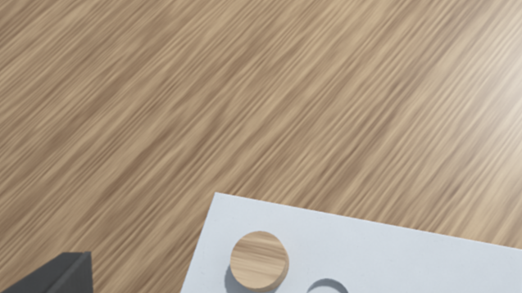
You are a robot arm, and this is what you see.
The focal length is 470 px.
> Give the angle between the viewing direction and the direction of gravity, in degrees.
roughly 32 deg
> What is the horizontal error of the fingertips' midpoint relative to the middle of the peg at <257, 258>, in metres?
roughly 0.04 meters
